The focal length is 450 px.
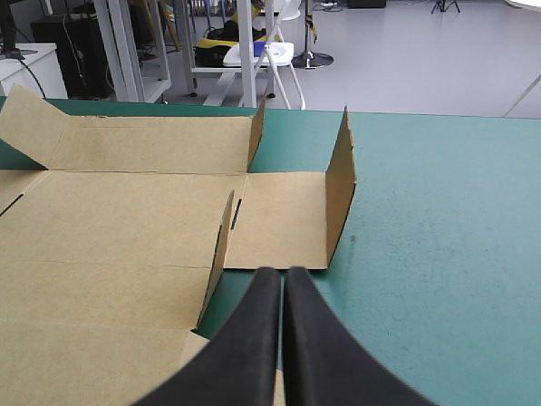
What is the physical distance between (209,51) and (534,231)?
2694 millimetres

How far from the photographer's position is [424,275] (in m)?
0.427

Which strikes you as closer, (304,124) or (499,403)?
(499,403)

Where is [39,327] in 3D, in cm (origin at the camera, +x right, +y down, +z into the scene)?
(-19.1, 10.3, 38.1)

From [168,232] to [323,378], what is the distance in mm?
434

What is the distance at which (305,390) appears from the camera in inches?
2.69

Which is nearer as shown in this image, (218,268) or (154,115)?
(218,268)

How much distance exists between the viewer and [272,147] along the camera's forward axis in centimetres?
66.1

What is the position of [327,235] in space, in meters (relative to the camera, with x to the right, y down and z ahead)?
(0.061, 0.034, 0.478)

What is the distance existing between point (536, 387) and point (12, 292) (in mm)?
437

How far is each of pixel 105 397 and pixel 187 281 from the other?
12.2cm

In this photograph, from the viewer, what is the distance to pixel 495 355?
0.354 metres

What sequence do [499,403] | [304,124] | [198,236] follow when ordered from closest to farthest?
[499,403], [198,236], [304,124]

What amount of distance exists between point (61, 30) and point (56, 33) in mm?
33

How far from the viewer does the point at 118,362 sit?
1.154ft

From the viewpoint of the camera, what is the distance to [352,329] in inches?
14.82

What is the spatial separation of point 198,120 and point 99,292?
0.937ft

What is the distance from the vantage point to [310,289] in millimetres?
103

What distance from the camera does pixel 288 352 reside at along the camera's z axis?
9.7 cm

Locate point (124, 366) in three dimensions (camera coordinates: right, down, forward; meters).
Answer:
(-0.110, 0.123, 0.349)

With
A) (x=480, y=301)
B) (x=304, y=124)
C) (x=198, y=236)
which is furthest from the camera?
(x=304, y=124)

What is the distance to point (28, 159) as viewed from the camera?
2.070 ft

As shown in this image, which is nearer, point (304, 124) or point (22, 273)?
point (22, 273)
